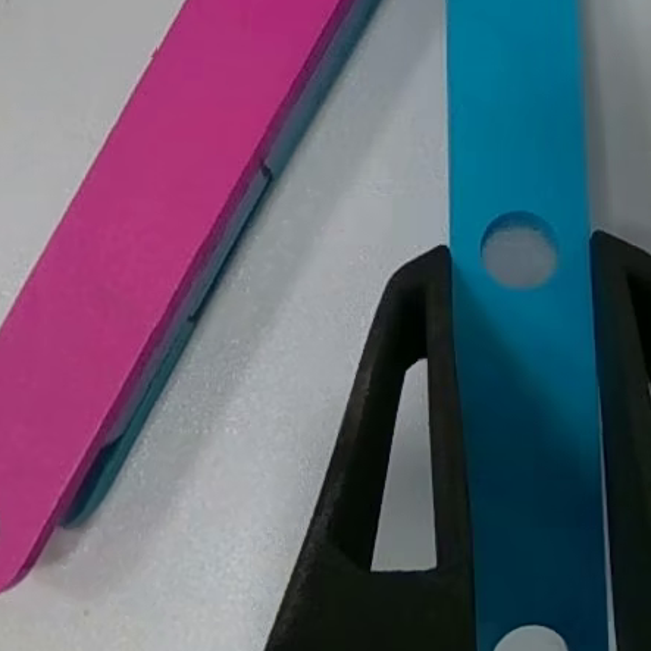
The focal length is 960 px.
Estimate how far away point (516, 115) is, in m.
0.128
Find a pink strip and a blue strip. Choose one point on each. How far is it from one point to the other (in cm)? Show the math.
Pink strip: pixel (90, 321), depth ≈ 13.0 cm
Blue strip: pixel (515, 19), depth ≈ 13.0 cm
Offset in the image plane ≈ 7.1 cm
Depth offset = 13.0 - 13.0 = 0.0 cm
Distance = sqrt(offset in the image plane^2 + depth offset^2) = sqrt(7.1^2 + 0.0^2) = 7.1 cm
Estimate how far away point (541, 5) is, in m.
0.130
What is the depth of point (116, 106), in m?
0.144
